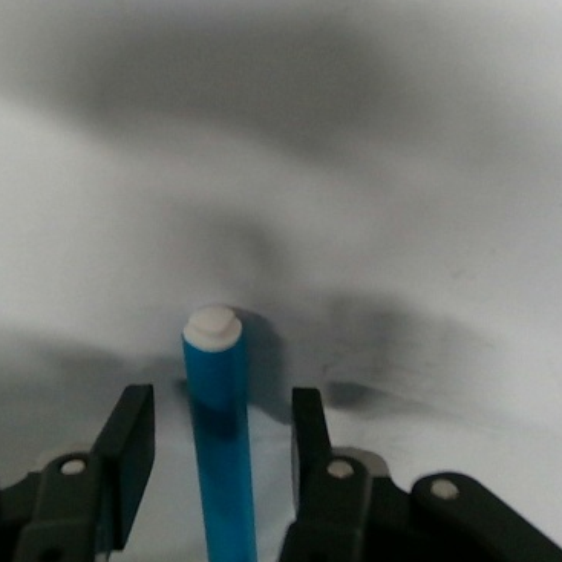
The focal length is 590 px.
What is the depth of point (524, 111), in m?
0.138
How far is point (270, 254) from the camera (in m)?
0.154
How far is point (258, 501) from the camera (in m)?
0.186
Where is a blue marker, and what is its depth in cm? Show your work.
Pixel: (215, 343)
Opposite edges: (195, 441), (247, 438)
Size in the image = sqrt((247 - 195)^2 + (441 - 438)^2) = 52 px
Actual size ≈ 1.4 cm
Depth = focal length * actual size / size in the image = 590 * 1.4 / 52 = 15.9 cm
